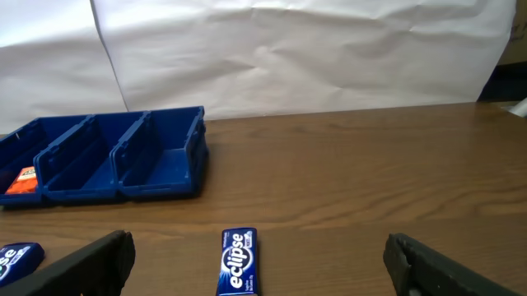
To reach the blue pack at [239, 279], the blue plastic three-compartment tray at [79, 142] would have to move horizontally in the image, toward the right.
Pushing the orange box at [25, 184] to the blue pack moves it, in depth from the camera, closer
In this photo, the way the blue pack must go, left or right, to reach the orange box at [25, 184] is left.
Vertical direction in the photo, the blue pack to the orange box at [25, 184]: up.
Vertical direction in the photo, the blue pack to the blue plastic three-compartment tray at [79, 142]: up.
